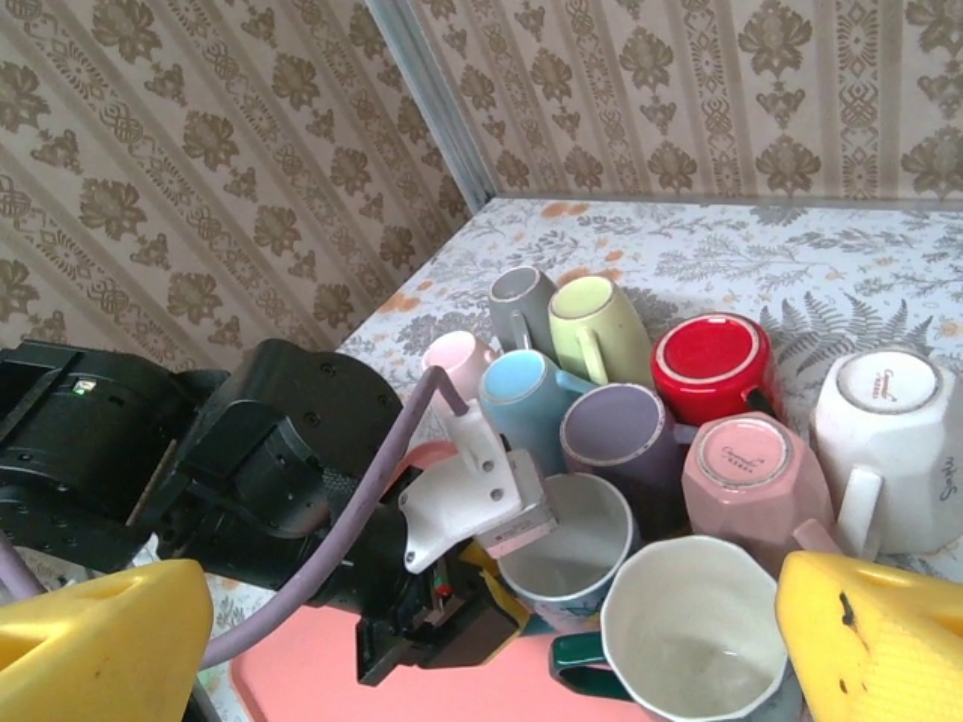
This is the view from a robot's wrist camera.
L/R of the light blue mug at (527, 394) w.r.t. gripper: right
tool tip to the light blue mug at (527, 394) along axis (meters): 0.311
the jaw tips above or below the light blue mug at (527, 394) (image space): below
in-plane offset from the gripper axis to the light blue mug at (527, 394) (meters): right by 0.032 / down by 0.134
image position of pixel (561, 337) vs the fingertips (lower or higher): higher
